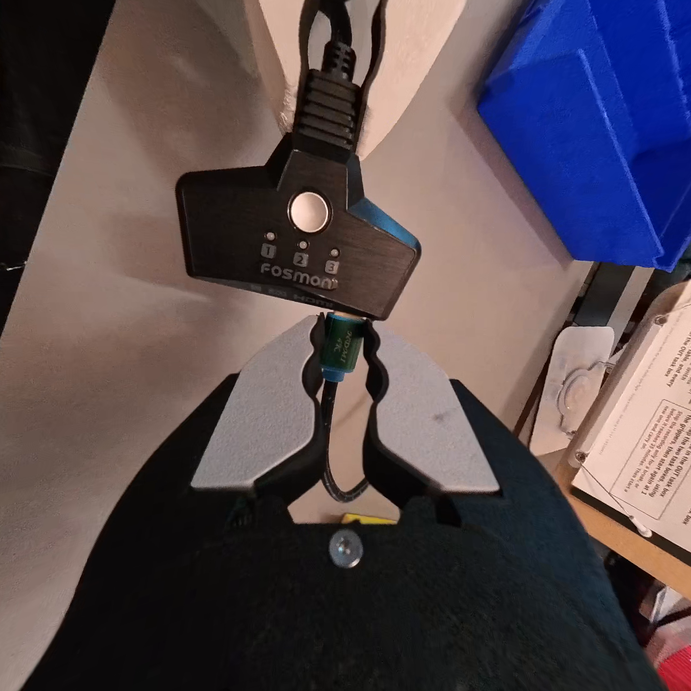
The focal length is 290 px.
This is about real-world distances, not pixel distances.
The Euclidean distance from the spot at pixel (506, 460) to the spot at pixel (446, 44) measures 0.371 m.
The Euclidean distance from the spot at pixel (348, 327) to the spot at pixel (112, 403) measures 0.215 m.
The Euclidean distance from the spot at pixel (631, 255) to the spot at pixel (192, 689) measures 0.497 m.
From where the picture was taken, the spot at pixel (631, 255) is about 0.345 m away.
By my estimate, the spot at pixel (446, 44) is 0.269 m from the camera.
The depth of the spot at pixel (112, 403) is 0.228 m.
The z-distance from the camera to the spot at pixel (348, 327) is 0.133 m.
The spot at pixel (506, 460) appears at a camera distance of 0.069 m.
